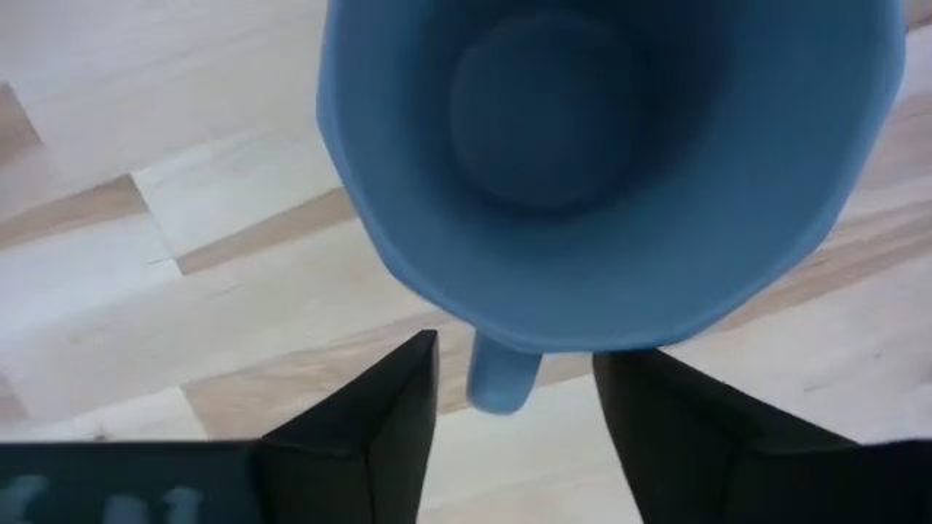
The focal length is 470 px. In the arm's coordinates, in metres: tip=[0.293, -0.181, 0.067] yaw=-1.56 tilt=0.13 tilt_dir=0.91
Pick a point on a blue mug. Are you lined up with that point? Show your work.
Blue mug: at (600, 152)
Going straight down, the gripper lands at: (518, 261)
Error right in the picture ≈ 0.027 m
Error up in the picture ≈ 0.043 m
Picture right, in the arm's axes = (cos(yaw), sin(yaw)) = (cos(-1.56), sin(-1.56)) = (0.011, -1.000)
Picture up, in the arm's axes = (-sin(yaw), cos(yaw)) = (1.000, 0.011)
Move = error right × picture right + error up × picture up = 0.027 × (0.011, -1.000) + 0.043 × (1.000, 0.011) = (0.043, -0.027) m
Target = tip + move = (0.293, -0.181) + (0.043, -0.027) = (0.336, -0.208) m
Length of the move = √(0.043² + (-0.027)²) = 0.051 m
Lined up (within 0.02 m)? 0.051 ≥ 0.02, so no
